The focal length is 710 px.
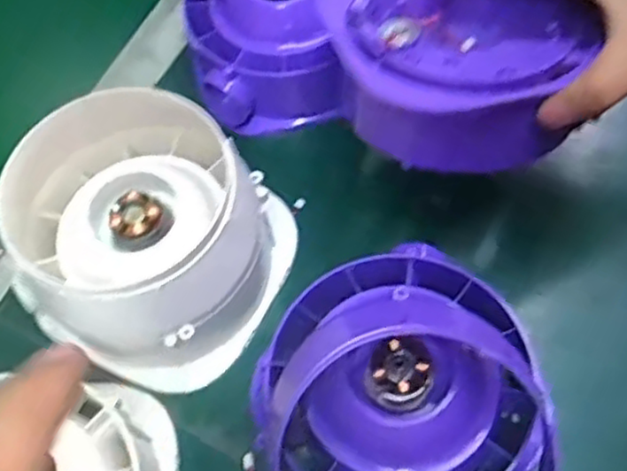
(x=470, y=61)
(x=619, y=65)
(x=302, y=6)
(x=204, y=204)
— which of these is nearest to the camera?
(x=619, y=65)

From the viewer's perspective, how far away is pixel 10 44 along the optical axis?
1.16 meters

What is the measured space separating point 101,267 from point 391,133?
0.537ft

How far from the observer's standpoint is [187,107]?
0.37 meters

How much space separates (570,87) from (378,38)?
0.10 meters

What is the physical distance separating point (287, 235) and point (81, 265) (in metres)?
0.12

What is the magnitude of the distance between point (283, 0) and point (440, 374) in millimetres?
248

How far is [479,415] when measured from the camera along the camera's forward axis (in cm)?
32.6

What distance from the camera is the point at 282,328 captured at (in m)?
0.36

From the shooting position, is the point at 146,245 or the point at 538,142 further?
the point at 146,245

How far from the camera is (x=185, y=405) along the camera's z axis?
389 mm

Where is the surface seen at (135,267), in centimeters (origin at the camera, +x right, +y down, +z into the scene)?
(-9.1, 1.7, 36.7)

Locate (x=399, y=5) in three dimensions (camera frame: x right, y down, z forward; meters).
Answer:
(0.047, -0.124, 0.382)

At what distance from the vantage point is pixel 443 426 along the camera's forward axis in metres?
0.33

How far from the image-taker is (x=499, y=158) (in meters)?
0.34

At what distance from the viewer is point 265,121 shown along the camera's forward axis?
0.47 meters

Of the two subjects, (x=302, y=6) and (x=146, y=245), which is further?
(x=302, y=6)

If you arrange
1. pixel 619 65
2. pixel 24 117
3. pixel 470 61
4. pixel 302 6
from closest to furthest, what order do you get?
pixel 619 65 → pixel 470 61 → pixel 302 6 → pixel 24 117

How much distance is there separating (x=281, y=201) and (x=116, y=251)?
0.351 ft

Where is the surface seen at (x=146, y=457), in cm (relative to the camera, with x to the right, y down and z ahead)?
(-8.7, 11.5, 37.0)

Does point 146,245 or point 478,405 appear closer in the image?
point 478,405

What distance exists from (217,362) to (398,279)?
0.366ft

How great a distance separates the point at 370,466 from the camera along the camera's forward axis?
1.063 feet
